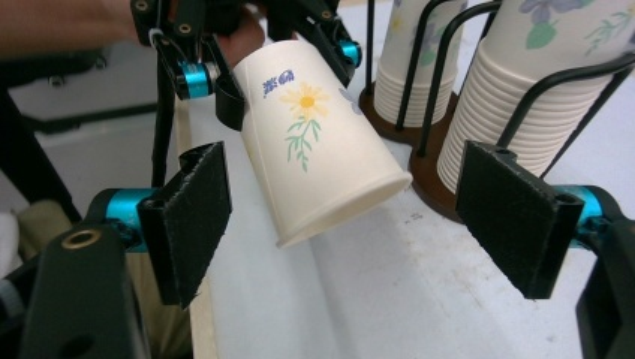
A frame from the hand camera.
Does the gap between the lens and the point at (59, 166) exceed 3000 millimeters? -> no
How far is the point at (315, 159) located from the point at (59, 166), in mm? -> 1564 millimeters
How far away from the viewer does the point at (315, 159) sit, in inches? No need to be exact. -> 5 inches
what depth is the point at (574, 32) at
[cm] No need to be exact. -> 15 centimeters
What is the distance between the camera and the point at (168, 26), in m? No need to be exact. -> 0.16 meters
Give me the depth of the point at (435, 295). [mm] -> 214 millimeters
